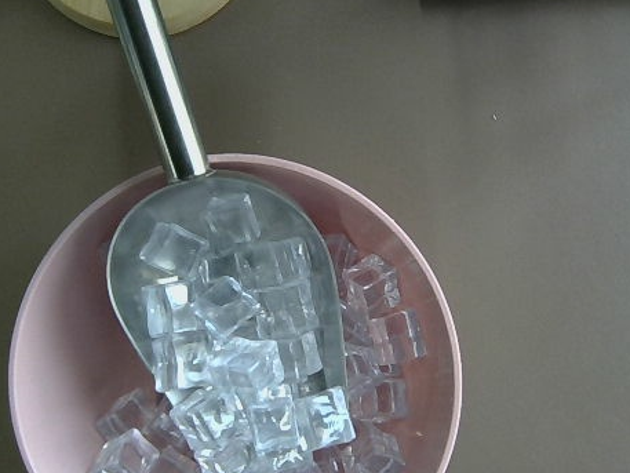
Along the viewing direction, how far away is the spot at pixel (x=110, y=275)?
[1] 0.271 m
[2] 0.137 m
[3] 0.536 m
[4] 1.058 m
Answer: [1]
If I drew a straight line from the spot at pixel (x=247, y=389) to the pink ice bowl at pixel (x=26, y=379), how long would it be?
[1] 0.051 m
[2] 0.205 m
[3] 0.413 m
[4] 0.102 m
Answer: [4]
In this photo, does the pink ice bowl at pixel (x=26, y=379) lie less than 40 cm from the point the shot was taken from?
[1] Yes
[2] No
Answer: [1]
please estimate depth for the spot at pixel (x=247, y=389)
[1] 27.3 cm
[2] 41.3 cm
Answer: [1]
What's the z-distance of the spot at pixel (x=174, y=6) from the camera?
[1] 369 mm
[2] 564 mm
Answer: [1]
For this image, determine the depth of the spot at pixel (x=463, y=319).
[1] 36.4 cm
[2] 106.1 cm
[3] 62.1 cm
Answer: [1]
